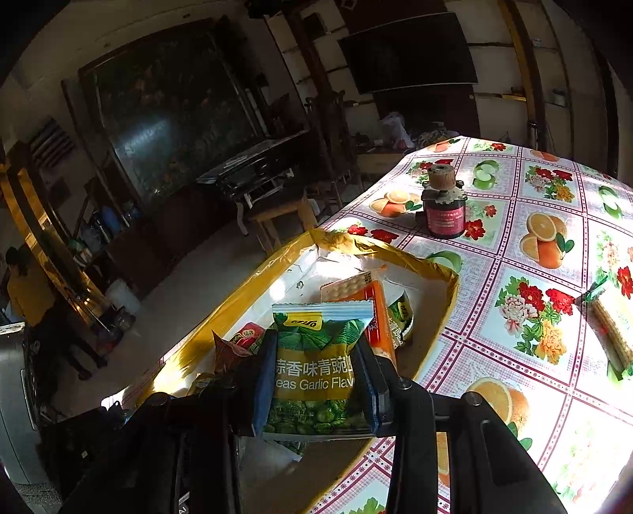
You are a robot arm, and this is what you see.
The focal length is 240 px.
As seen in the photo, which lies farther from the camera: the spot at column 410, row 371 or the spot at column 198, row 358?
(A) the spot at column 198, row 358
(B) the spot at column 410, row 371
-> A
Measure the spot at column 478, row 373 to the spot at column 163, row 201, straight line.
(A) 94.2 centimeters
(B) 295.4 centimeters
(C) 523.2 centimeters
(D) 166.8 centimeters
-> B
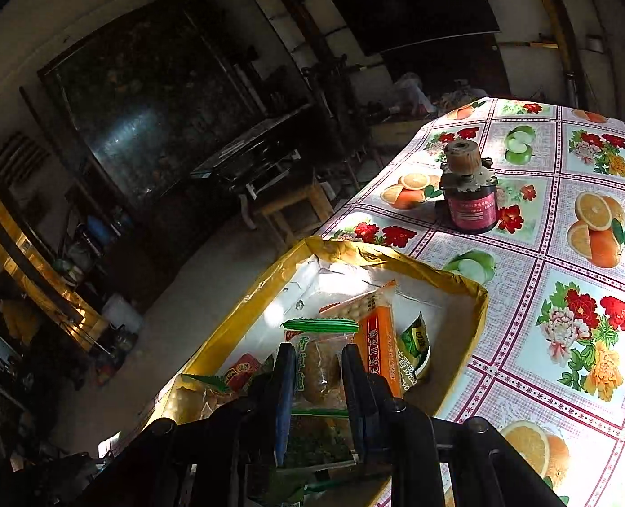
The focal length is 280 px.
As seen in the photo, which lies farther from the camera: the spot at column 525, row 126 or the spot at column 114, row 330?
(A) the spot at column 525, row 126
(B) the spot at column 114, row 330
-> B
Measure the spot at column 525, row 126 to the spot at column 227, row 181, straight line.
(A) 83.5 centimeters
(B) 47.0 centimeters
(C) 148.2 centimeters
(D) 263.1 centimeters
-> C
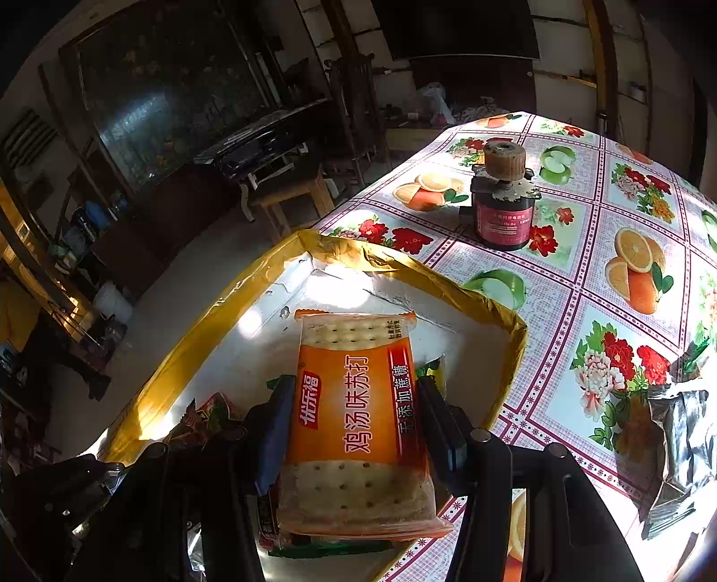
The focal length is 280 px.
As seen in the photo, which lies farther from the camera: the spot at column 410, row 83 or the spot at column 500, row 142?
(A) the spot at column 410, row 83
(B) the spot at column 500, row 142
-> A
Measure the spot at column 399, row 307 to the spot at column 500, row 142, straight line.
(A) 1.8 centimeters
(B) 15.6 centimeters
(C) 7.6 centimeters
(D) 3.7 centimeters
-> B
